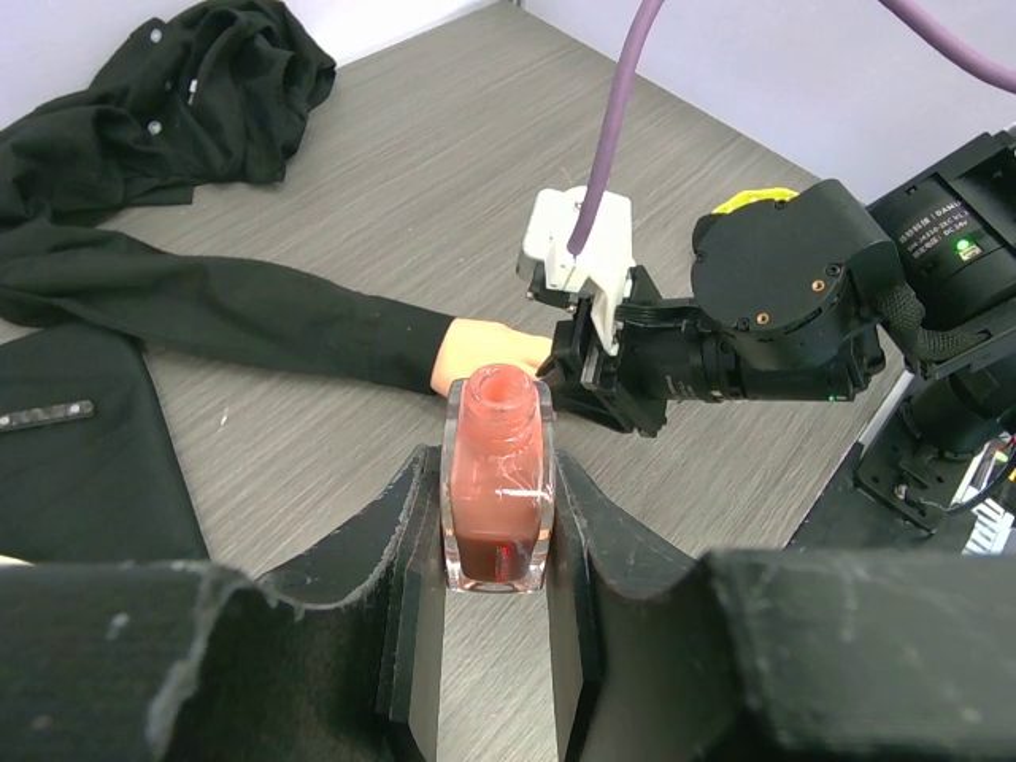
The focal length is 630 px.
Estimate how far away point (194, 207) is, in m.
0.591
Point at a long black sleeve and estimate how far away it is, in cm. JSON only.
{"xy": [207, 99], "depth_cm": 57.4}
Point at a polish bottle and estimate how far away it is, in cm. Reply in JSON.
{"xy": [499, 424], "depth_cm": 10.6}
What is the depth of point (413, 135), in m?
0.686
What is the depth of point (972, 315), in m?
0.252
